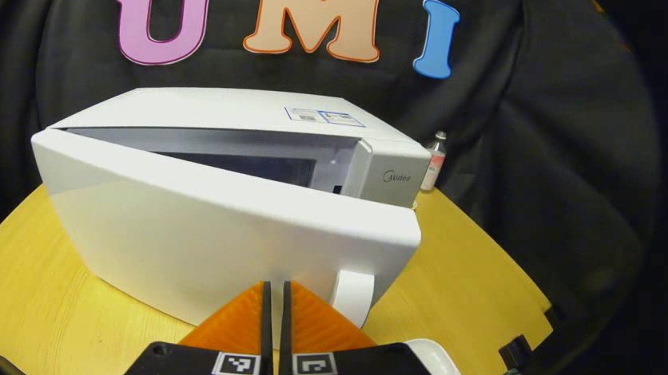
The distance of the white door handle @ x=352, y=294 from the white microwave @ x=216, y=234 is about 0.084 meters.
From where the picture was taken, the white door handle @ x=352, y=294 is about 0.130 meters away.
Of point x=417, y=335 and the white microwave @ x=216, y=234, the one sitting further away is point x=417, y=335.
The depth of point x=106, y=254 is 0.161 meters.
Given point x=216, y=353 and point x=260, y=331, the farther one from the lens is point x=260, y=331.
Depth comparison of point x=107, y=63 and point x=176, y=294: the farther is point x=107, y=63.
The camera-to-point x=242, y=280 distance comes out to 0.151 meters.
